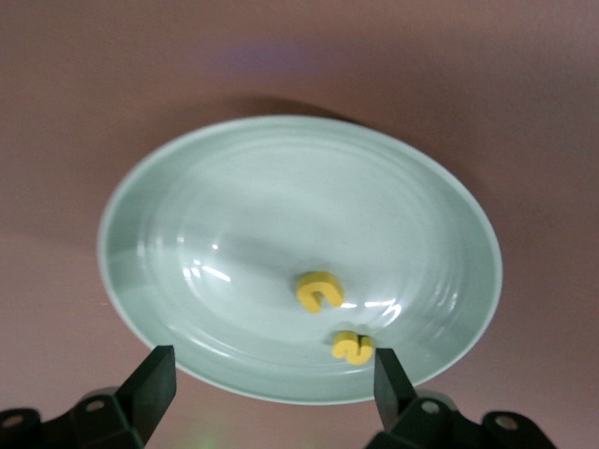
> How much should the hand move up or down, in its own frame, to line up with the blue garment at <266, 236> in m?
I can't see the blue garment here.
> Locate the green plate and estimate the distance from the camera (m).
<282, 187>, 0.169 m
